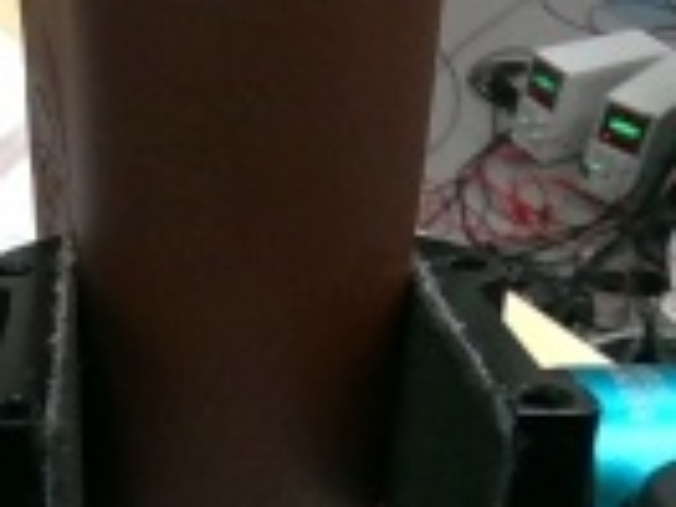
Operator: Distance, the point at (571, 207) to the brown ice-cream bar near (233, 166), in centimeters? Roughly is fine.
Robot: 166 centimeters
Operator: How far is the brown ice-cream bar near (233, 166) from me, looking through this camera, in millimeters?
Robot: 92 millimeters
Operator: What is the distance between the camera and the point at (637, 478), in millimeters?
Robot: 88 millimeters
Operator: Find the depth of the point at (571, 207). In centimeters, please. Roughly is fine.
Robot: 172 centimeters
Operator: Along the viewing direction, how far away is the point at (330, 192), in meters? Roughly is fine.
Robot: 0.10 meters
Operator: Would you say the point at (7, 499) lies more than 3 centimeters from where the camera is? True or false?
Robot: true
